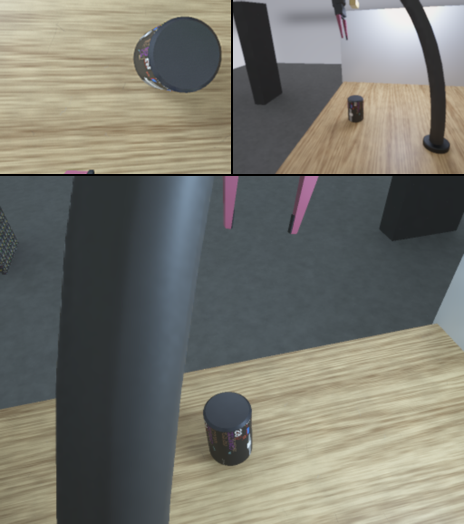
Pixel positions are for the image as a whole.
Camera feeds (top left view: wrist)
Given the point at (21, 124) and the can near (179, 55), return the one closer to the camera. can near (179, 55)
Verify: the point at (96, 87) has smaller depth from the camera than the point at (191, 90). no
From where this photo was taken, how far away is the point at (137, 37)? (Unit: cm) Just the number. 49.3
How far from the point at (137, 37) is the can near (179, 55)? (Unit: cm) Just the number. 11.5
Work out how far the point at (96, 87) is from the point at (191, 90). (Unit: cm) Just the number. 13.8
